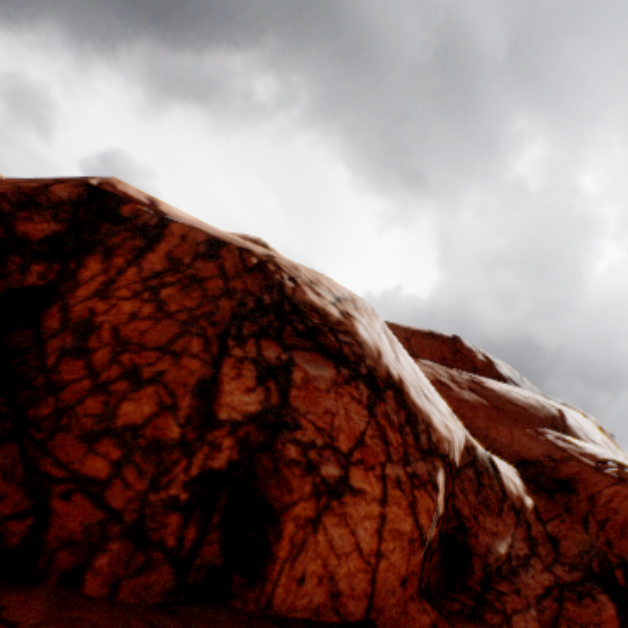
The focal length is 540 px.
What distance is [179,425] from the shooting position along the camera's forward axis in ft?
25.9

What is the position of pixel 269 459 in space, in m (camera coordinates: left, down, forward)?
(0.64, 2.26, 8.43)

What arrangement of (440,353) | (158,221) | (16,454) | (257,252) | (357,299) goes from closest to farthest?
(16,454), (158,221), (257,252), (357,299), (440,353)

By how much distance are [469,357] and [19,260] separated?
1931 cm

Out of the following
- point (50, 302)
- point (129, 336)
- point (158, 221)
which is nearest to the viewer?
point (129, 336)

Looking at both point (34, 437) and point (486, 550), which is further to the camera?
point (486, 550)

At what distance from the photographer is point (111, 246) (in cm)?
986

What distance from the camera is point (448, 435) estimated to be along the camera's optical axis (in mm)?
11004

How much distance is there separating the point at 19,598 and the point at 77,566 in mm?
632

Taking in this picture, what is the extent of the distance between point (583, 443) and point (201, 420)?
14098 mm

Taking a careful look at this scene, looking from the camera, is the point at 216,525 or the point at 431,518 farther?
the point at 431,518

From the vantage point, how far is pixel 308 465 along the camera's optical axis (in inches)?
339

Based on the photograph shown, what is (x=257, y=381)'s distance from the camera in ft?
28.3

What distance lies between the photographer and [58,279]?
9.58 metres

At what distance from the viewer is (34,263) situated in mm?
9602

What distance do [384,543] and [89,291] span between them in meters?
6.48

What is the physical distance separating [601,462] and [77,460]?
14694 mm

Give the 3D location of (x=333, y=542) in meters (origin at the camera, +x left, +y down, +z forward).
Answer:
(-0.36, 3.71, 8.67)

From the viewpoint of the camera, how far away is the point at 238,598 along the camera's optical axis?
7.96 meters

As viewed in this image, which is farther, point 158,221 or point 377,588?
point 158,221

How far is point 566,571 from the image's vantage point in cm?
1256

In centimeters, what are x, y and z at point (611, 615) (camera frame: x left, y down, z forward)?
(-713, 723, 1195)

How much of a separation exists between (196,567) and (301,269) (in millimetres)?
6369
